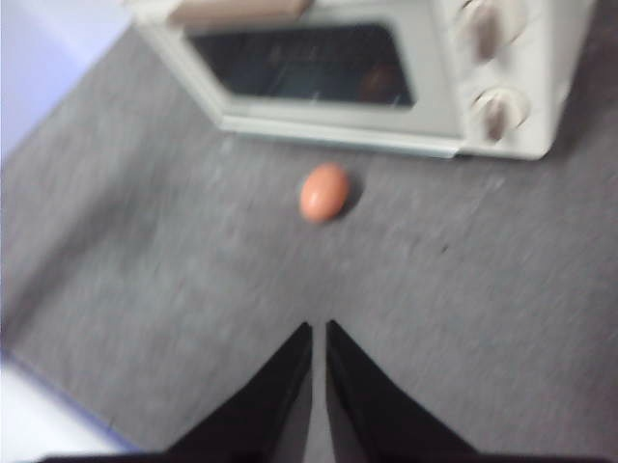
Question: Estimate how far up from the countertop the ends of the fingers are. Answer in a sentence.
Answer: The tool tip's height over the countertop is 21.2 cm.

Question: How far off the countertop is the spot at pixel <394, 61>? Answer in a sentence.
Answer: The spot at pixel <394, 61> is 11.5 cm above the countertop.

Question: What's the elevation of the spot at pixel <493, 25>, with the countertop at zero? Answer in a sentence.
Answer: Measured up from the countertop, the spot at pixel <493, 25> is at 15.3 cm.

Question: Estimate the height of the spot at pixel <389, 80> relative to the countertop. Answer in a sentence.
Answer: Relative to the countertop, the height of the spot at pixel <389, 80> is 9.6 cm.

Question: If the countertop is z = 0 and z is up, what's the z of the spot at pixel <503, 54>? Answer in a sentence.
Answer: The spot at pixel <503, 54> is 12.6 cm above the countertop.

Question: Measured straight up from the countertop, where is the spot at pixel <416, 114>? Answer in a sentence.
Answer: Relative to the countertop, the height of the spot at pixel <416, 114> is 6.2 cm.

